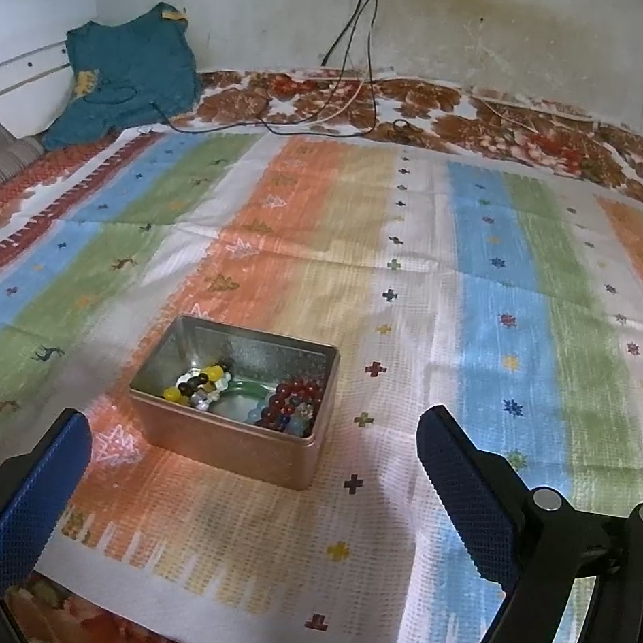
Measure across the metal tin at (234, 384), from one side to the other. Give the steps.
Actual size ≈ 11.3 cm
Edges: (214, 466), (248, 329)
Size in the image = √((248 - 214)² + (466 - 329)²) = 141 px
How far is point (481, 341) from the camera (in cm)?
38.9
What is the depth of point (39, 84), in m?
0.994
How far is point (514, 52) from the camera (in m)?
0.796
